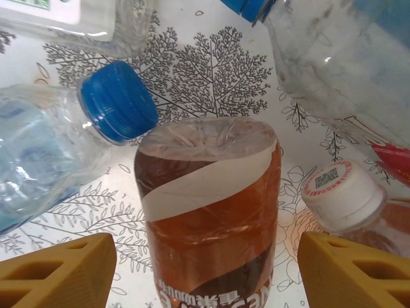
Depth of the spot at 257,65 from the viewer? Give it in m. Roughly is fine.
Around 0.13 m
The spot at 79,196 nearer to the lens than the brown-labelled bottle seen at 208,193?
No
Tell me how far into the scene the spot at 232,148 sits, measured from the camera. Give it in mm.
Around 82 mm
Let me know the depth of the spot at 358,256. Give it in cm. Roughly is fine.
Around 7 cm
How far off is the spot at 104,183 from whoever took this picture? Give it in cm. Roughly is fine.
Around 15 cm
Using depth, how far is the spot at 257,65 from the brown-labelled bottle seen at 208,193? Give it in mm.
Around 81 mm
